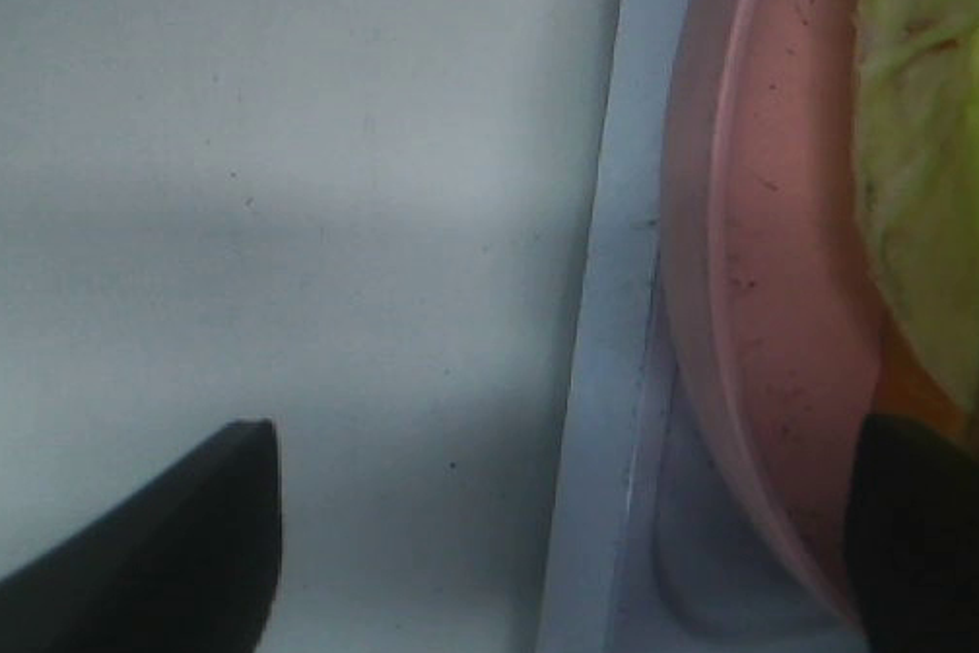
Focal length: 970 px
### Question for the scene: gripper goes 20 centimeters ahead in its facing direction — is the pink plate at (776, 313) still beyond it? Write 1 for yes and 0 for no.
0

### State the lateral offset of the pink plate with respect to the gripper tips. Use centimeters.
right: 4.3 centimeters

